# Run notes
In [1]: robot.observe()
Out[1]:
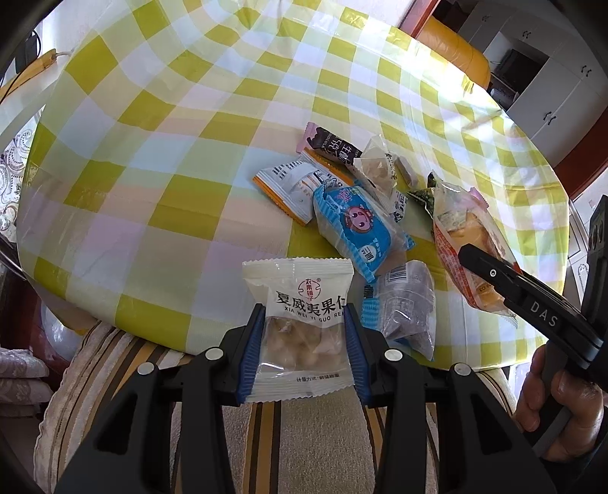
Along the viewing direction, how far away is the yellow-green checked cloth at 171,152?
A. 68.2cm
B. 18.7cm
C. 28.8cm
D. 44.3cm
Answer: B
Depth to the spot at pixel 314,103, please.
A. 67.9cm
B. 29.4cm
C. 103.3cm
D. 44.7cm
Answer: B
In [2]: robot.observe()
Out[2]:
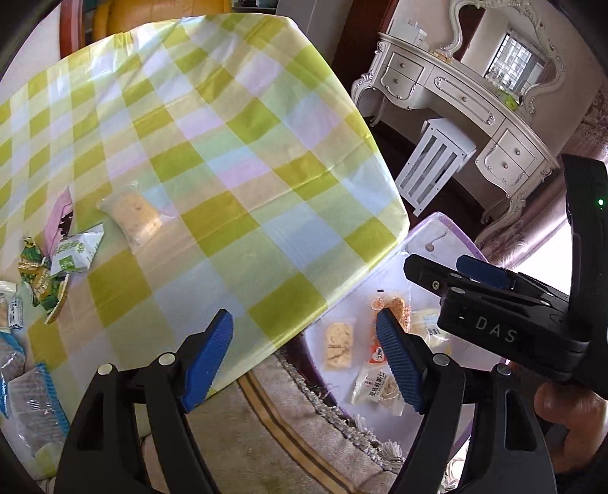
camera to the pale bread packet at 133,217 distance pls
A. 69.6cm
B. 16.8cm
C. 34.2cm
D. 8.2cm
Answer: B
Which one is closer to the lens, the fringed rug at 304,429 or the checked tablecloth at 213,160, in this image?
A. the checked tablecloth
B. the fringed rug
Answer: B
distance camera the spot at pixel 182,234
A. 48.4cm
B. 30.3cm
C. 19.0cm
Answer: C
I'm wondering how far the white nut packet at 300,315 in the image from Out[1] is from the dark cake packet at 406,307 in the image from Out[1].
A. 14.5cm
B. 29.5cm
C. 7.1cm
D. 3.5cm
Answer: C
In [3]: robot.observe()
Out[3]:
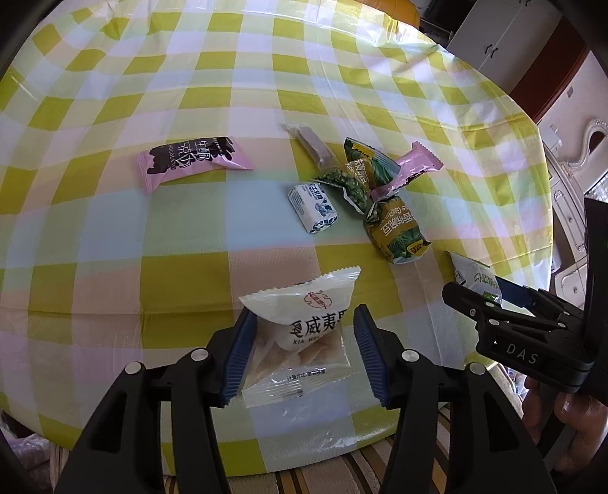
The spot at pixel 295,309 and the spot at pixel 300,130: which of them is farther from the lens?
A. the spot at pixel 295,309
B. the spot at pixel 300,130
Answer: B
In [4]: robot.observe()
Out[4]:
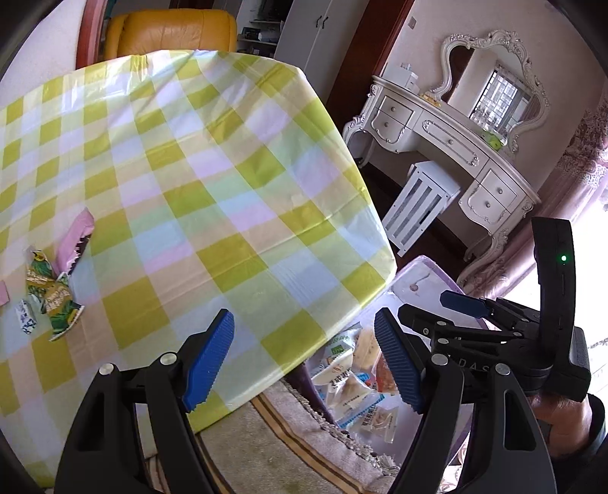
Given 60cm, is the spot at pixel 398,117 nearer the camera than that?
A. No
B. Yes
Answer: A
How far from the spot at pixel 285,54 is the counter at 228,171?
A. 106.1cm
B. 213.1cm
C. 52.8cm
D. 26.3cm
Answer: B
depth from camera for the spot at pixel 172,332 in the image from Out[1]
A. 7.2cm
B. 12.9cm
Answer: B
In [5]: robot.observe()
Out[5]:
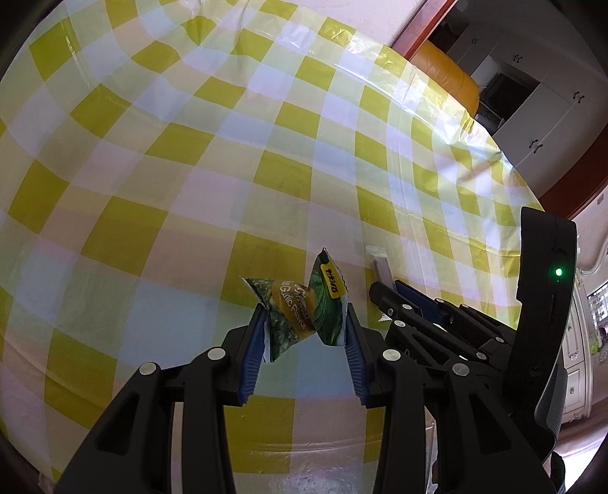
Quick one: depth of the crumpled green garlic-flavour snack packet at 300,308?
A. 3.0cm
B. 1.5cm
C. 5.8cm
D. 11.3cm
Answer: D
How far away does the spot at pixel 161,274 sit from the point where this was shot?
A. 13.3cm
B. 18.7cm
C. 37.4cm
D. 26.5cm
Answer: A
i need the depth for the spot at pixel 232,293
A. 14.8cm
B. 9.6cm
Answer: A
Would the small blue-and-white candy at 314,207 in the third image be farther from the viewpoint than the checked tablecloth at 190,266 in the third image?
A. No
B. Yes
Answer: B
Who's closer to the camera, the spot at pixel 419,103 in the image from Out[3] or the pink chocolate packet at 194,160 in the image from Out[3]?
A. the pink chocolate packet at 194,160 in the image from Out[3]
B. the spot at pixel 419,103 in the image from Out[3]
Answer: A
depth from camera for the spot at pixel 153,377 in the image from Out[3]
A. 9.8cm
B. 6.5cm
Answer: B
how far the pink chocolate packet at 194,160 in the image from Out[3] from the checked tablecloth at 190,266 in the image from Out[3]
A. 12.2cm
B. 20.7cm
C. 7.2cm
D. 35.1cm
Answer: C
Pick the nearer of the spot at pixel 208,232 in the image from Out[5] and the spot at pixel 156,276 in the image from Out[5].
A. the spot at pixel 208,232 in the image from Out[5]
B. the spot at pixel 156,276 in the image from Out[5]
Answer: B
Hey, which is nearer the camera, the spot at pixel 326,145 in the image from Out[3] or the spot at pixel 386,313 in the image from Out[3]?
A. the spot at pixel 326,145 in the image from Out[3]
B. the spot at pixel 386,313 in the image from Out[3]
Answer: B
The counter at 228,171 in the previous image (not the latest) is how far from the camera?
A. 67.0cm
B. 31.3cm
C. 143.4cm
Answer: B
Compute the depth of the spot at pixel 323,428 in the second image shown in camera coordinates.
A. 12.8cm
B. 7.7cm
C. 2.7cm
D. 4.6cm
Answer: A
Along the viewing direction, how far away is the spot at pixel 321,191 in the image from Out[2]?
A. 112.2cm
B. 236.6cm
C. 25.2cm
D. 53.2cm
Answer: C
